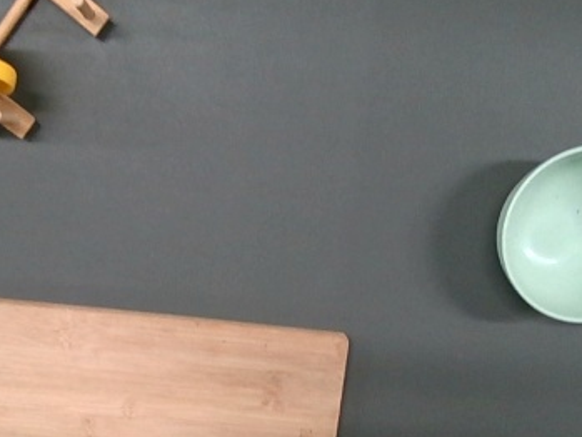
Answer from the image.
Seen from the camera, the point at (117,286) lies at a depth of 54.0 centimetres.
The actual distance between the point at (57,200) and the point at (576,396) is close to 48.2 centimetres.
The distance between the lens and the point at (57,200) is 53.1 centimetres.
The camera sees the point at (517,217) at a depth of 55.5 centimetres.
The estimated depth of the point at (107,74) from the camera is 52.9 centimetres.
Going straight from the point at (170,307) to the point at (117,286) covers 4.9 centimetres.
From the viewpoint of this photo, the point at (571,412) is 58.5 centimetres away.
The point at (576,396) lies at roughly 58.4 centimetres from the camera.
